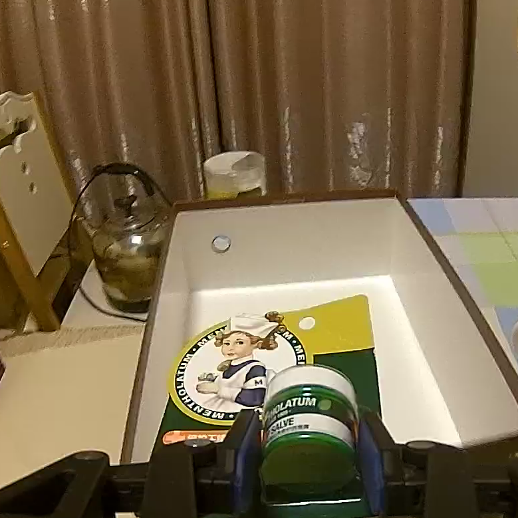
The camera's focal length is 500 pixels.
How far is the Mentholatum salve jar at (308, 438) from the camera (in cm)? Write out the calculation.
True size ≈ 4.2 cm
Edge pixels: (307, 497), (311, 364)
Size in pixels = √((311 − 307)² + (497 − 364)²) = 133 px
Distance from the camera = focal length × true size / size in pixels = 500 × 4.2 / 133 = 15.8 cm
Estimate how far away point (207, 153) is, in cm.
152.0
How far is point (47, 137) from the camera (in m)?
1.10
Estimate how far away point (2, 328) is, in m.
0.97
